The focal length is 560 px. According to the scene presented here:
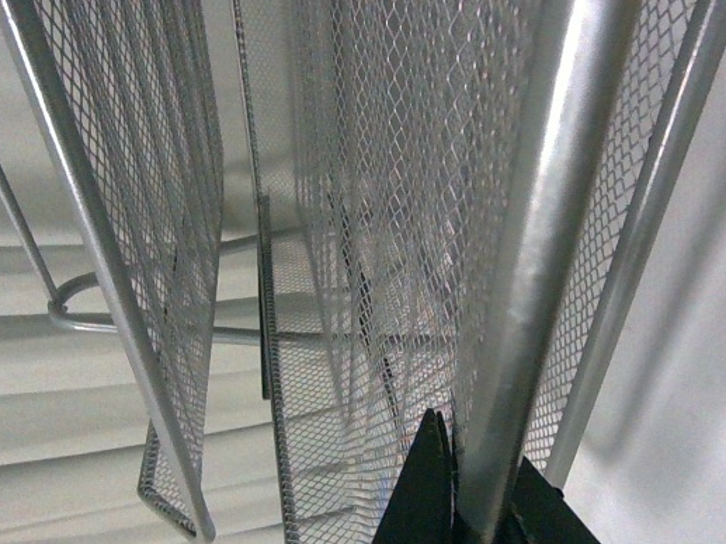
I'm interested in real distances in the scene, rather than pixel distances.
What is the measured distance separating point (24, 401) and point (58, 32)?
528 mm

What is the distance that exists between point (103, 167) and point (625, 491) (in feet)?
0.59

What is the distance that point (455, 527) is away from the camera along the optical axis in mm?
77

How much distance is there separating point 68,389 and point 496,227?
55.9cm

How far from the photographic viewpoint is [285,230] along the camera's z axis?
39.4 centimetres

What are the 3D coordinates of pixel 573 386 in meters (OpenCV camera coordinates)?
(0.060, 0.033, 0.155)

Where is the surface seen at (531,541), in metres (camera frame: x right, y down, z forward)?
(0.021, 0.033, 0.066)

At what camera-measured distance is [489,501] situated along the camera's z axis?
0.07 metres

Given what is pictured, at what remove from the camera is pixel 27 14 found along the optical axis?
9.3cm

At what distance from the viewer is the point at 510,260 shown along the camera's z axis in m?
0.06

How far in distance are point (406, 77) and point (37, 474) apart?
2.043 ft

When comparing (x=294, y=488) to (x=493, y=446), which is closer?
(x=493, y=446)

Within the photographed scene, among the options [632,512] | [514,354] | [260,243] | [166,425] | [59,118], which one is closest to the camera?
[514,354]

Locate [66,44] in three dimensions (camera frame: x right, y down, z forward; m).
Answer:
(-0.054, -0.041, 0.105)

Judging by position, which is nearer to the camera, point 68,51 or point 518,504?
point 518,504

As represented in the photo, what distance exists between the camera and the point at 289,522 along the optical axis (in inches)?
7.86

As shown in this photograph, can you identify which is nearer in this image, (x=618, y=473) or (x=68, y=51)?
(x=68, y=51)

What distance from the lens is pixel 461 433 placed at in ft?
0.24

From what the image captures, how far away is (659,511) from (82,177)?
17.8 centimetres

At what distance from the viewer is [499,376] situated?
64 mm

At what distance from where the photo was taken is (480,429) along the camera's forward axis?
0.227ft

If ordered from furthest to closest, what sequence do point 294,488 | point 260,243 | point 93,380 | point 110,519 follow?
point 110,519 → point 93,380 → point 260,243 → point 294,488
